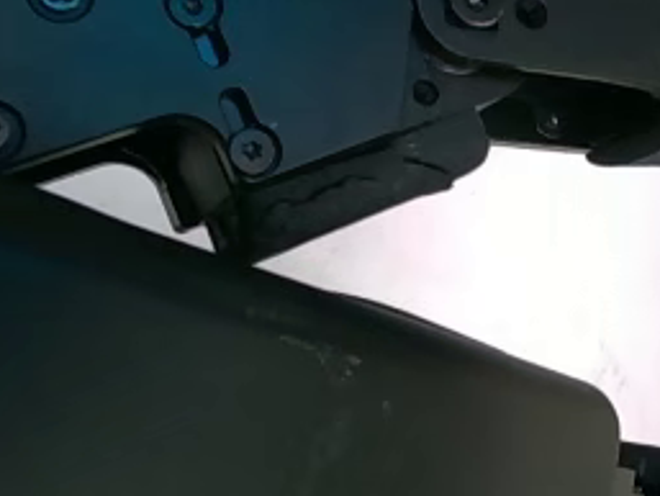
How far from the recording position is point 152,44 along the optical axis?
0.258 ft

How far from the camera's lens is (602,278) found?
48.8 cm

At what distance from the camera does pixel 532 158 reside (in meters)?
0.419

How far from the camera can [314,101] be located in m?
0.083

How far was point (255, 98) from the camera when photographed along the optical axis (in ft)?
0.267

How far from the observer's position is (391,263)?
36.0cm

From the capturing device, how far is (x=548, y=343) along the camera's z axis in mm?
461

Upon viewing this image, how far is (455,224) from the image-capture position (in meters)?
0.385

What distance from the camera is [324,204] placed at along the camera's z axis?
0.087 metres
